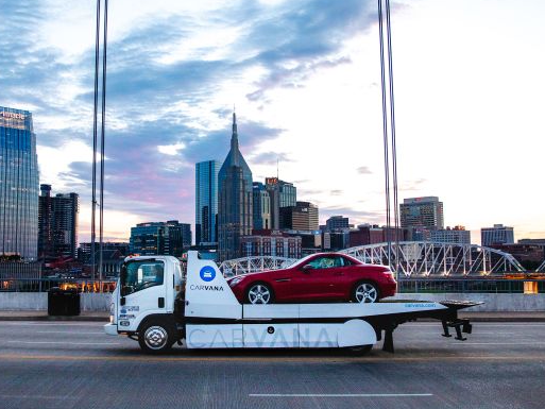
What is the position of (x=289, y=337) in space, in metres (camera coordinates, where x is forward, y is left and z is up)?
(13.67, -0.39, -3.10)

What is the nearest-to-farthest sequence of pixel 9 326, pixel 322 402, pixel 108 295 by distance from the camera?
1. pixel 322 402
2. pixel 9 326
3. pixel 108 295

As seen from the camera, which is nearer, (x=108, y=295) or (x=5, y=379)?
(x=5, y=379)

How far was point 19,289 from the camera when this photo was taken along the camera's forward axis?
30567mm

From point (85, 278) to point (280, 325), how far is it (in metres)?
19.4

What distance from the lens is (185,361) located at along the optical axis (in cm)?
1320

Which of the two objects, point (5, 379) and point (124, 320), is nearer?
point (5, 379)

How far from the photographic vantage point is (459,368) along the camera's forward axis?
41.4 feet

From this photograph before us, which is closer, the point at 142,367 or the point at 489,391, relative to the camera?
the point at 489,391

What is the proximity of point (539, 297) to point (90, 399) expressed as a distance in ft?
75.8

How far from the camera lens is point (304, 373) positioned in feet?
39.3

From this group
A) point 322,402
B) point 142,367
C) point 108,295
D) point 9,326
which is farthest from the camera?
point 108,295

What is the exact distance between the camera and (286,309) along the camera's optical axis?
13583mm

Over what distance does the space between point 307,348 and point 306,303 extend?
2.04m

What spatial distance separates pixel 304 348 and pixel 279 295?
7.21 ft

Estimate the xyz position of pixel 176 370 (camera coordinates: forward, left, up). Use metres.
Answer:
(12.15, 1.99, -3.45)

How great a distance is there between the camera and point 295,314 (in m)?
13.6

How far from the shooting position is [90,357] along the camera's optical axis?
13650 mm

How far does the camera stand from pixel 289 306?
44.6 feet

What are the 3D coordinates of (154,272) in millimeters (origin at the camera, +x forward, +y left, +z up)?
(14023, 2836, -1639)

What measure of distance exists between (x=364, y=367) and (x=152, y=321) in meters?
5.12

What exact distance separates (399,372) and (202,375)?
159 inches

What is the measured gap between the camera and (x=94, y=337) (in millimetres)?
17576
